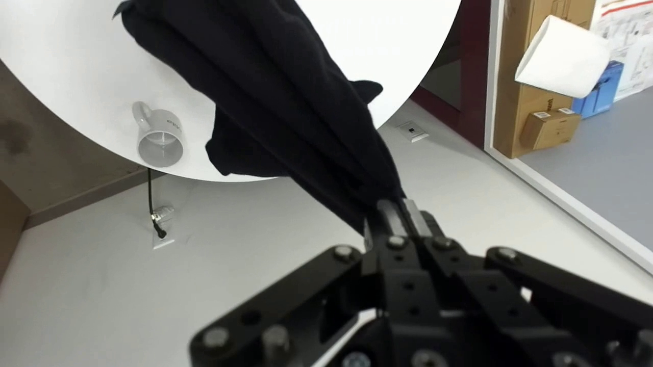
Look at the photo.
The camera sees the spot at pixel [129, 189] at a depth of 1395 millimetres.
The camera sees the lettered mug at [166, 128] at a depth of 667 millimetres.
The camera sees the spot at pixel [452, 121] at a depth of 1264 millimetres.
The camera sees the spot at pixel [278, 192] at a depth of 1188 millimetres.
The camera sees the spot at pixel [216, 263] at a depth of 1032 millimetres.
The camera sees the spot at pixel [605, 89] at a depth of 1077 millimetres.
